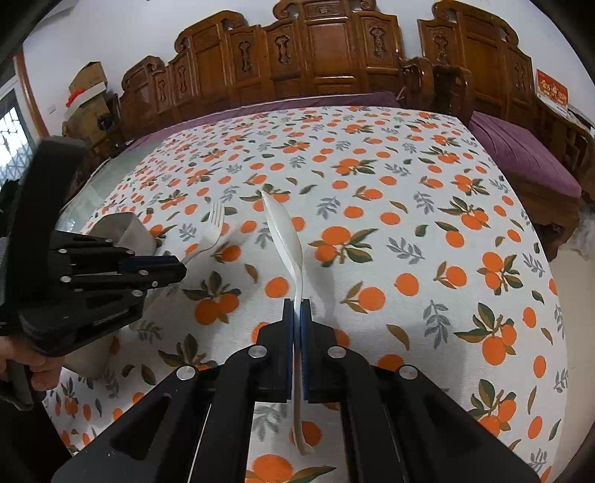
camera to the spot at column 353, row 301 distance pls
17.3 centimetres
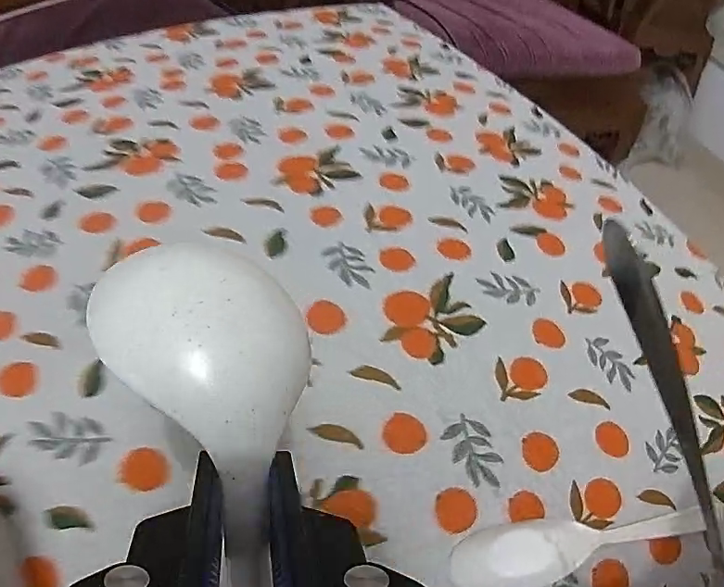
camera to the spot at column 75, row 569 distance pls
18.5 centimetres
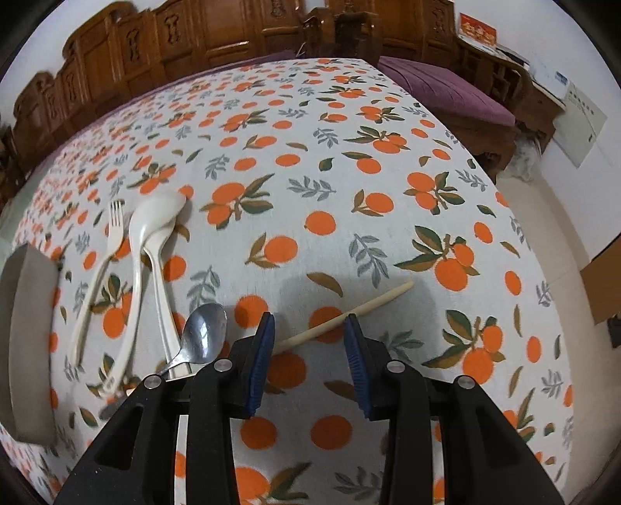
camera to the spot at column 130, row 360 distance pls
11.9 centimetres
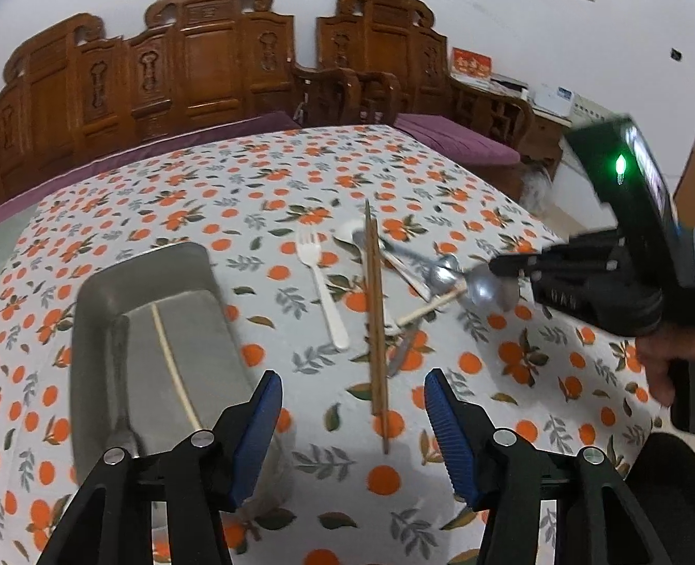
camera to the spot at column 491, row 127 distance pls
122.7 centimetres
